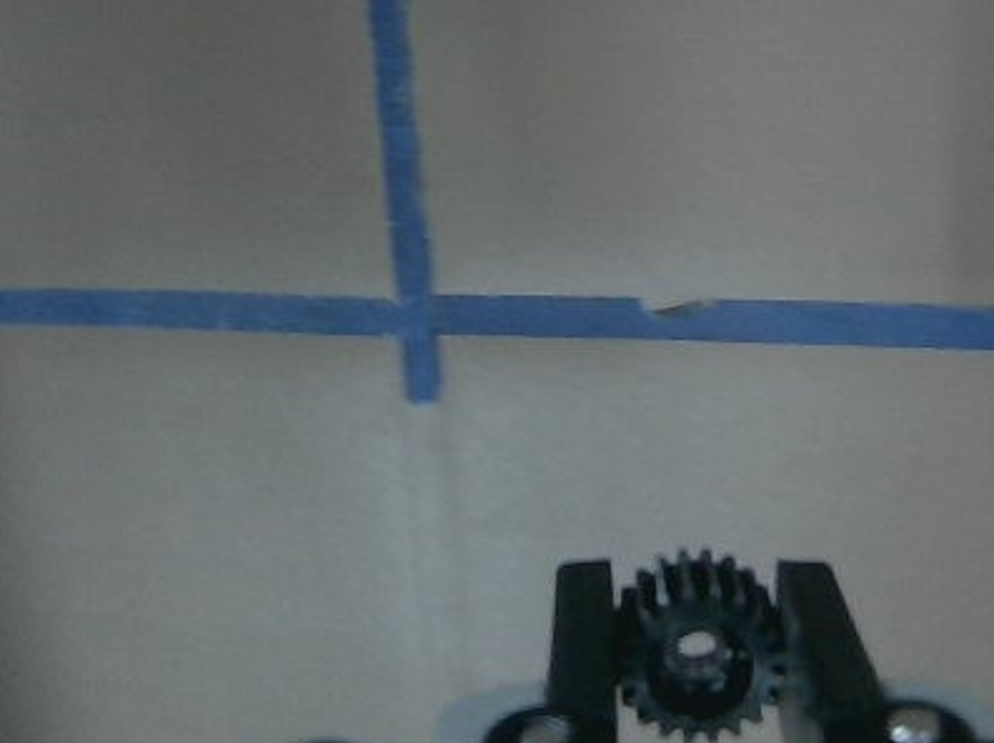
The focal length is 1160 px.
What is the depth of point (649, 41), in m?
0.250
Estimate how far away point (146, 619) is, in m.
0.317
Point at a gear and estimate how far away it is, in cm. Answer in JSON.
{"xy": [699, 629], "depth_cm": 14.1}
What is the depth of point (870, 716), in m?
0.115
